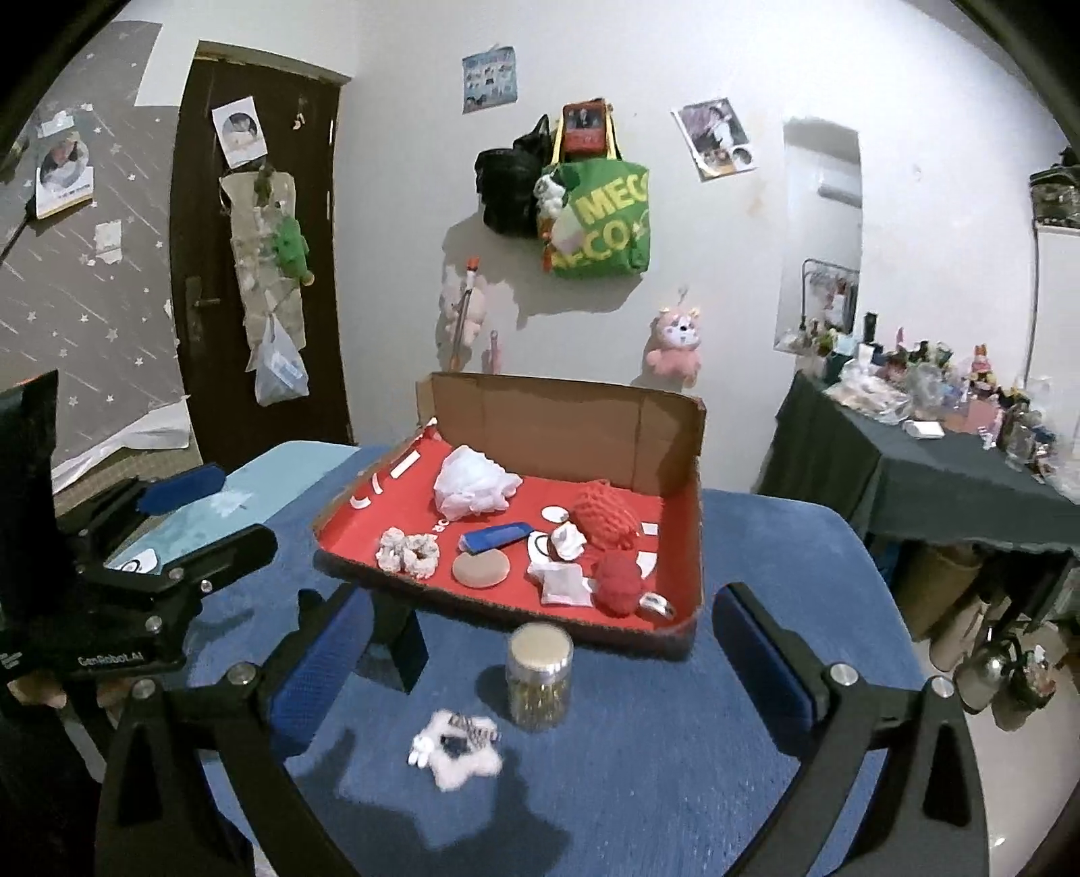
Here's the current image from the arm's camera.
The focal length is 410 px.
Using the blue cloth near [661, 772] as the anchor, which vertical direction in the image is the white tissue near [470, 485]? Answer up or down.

up

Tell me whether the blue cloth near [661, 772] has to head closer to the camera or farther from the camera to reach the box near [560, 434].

farther

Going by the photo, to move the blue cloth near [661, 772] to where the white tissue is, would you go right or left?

left

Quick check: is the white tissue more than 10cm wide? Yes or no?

no

